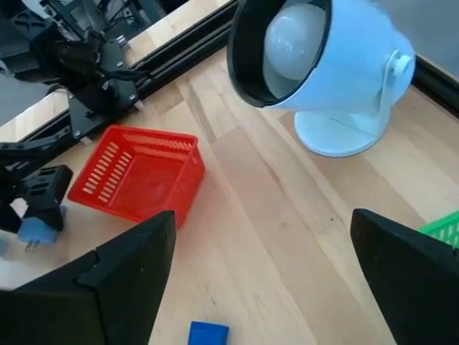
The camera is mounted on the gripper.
Toward which side of the frame must the white lamp near 331,62 be moved to get to the red basket near 140,177? Say left or right.
Options: right | left
left

Would the blue block near 212,331 be close enough for the gripper fingertips to reach if they can move at most 400 millimeters in a straight line?
Options: Yes | No
Yes

Versus the red basket near 140,177, is the white lamp near 331,62 closer or farther in camera depth?
Options: closer | farther
closer

